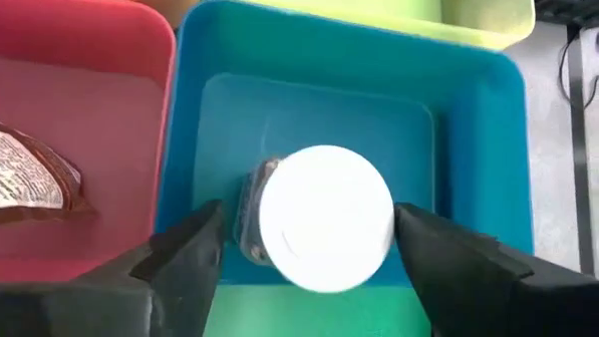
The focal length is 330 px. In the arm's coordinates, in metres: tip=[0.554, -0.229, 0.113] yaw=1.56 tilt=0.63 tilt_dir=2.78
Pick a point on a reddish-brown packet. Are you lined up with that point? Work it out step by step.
Reddish-brown packet: pixel (18, 181)
Going straight down, the gripper lands at: (314, 214)
Error right in the image ≈ -0.096 m
Error up in the image ≈ 0.009 m
Image right, in the arm's axes = (cos(yaw), sin(yaw)) = (cos(1.56), sin(1.56)) = (0.011, 1.000)
Image up, in the arm's axes = (-sin(yaw), cos(yaw)) = (-1.000, 0.011)
Move = error right × image right + error up × image up = -0.096 × (0.011, 1.000) + 0.009 × (-1.000, 0.011) = (-0.010, -0.096) m
Goal = tip + move = (0.554, -0.229) + (-0.010, -0.096) = (0.544, -0.325) m
Distance to move = √((-0.010)² + (-0.096)²) = 0.097 m
Lined up (within 0.02 m)? 0.097 ≥ 0.02, so no
